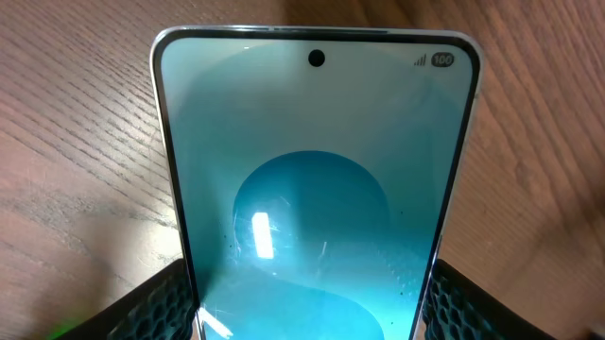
Taking depth into account, the surface at (380, 214) and the surface at (446, 322) are 35mm apart.
The nearer to the camera, of the surface at (380, 214) and the surface at (128, 252), is the surface at (380, 214).
In the comparison between the surface at (204, 168) and the surface at (544, 55), the closer to the camera is the surface at (204, 168).
A string stretched from the surface at (128, 252) to the surface at (230, 220) would measure 182mm.
The z-distance from the camera to the surface at (49, 219) is 200mm.
The camera's distance to the surface at (230, 220) comes out to 81mm.
